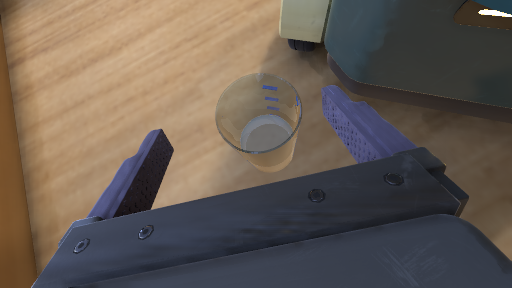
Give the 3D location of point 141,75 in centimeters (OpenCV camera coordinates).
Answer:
(-20.9, -12.5, 39.4)

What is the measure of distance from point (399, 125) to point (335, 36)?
0.546 ft

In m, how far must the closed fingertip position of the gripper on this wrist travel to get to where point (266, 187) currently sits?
0.091

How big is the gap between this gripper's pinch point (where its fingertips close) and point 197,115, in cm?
22.2

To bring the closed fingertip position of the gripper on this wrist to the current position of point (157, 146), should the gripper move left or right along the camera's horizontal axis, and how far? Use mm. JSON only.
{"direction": "left", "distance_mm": 54}

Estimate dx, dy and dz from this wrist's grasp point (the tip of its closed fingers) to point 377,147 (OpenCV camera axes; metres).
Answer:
(0.058, 0.018, -0.065)

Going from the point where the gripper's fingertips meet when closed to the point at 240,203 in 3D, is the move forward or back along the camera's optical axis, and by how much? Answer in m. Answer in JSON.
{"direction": "back", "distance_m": 0.088}

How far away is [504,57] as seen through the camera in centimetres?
15.9

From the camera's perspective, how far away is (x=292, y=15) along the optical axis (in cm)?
25.4

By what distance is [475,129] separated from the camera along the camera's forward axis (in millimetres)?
286

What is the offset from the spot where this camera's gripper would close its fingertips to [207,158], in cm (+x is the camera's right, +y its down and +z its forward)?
(-6.5, 3.8, 17.8)

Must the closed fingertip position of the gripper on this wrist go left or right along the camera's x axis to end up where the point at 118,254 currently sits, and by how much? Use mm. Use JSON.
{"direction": "left", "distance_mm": 29}

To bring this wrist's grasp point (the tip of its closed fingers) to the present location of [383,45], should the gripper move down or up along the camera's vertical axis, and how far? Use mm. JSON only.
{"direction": "up", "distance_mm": 66}

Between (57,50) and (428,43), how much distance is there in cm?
61.9

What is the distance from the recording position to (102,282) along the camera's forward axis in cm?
5.5

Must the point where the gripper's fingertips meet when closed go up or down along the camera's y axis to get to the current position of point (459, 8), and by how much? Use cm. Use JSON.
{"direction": "up", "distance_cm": 6.9}

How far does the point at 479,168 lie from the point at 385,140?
0.297 metres

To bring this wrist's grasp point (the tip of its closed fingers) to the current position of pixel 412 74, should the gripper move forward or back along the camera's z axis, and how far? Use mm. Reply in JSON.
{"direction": "forward", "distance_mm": 49}

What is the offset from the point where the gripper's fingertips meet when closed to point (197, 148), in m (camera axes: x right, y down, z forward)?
(-0.082, 0.023, 0.185)

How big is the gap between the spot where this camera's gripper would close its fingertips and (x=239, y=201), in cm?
9.4
